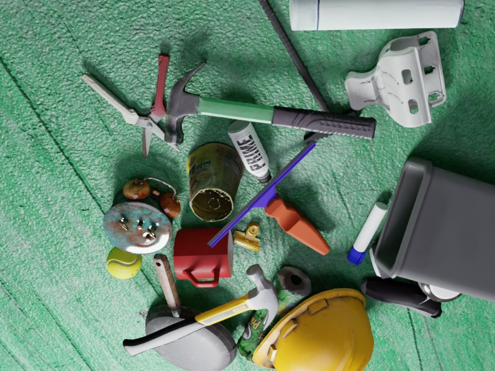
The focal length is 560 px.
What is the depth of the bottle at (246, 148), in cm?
92.7
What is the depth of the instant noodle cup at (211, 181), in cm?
92.3
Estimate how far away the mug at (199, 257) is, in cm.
100.7
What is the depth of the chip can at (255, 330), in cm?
110.9
